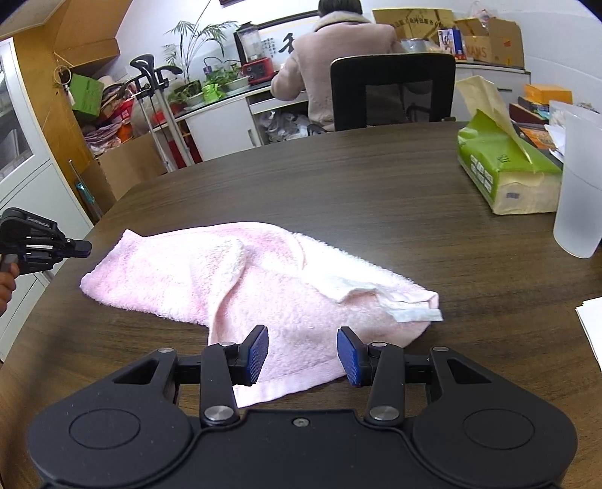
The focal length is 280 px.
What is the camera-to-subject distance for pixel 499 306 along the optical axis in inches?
7.19

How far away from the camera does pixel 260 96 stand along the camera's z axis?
1413mm

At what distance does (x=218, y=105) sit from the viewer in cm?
139.7

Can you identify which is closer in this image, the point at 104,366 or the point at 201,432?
the point at 201,432

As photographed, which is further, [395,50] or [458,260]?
[395,50]

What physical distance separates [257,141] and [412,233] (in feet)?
4.922

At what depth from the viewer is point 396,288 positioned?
0.195 metres

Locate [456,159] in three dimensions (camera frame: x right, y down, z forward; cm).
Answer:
(23.3, -16.0, 36.4)

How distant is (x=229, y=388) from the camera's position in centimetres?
6.5

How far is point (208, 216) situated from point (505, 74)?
5.783 ft

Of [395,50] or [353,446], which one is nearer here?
[353,446]

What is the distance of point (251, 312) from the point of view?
8.80 inches

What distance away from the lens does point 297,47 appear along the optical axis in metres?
0.871

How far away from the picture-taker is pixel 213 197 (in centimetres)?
45.1

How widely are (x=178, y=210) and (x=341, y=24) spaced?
94.5 cm

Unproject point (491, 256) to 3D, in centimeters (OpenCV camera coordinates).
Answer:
(17.3, -0.7, 21.9)

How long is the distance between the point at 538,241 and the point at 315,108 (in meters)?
1.025

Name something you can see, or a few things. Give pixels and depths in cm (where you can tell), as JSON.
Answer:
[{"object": "pink towel", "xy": [263, 286], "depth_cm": 23.7}, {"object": "frosted plastic cup", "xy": [578, 203]}, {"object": "green tissue pack", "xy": [504, 177], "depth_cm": 22.5}, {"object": "person", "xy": [316, 59], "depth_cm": 85.4}, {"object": "black chair", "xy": [391, 90], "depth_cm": 75.2}, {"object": "dark wooden table", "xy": [376, 181], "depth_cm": 36.2}]
